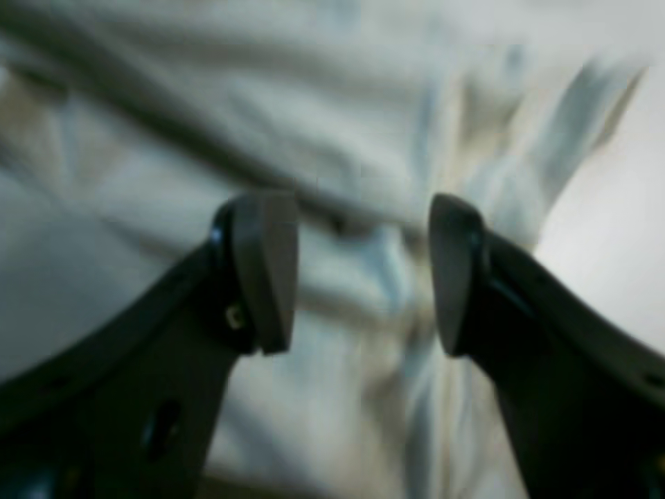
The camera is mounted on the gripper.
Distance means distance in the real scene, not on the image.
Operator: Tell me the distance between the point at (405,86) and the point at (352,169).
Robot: 4.9 cm
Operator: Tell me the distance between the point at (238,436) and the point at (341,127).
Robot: 14.8 cm
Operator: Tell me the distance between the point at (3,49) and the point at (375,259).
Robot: 17.9 cm
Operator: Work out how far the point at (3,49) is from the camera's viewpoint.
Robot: 16.5 cm
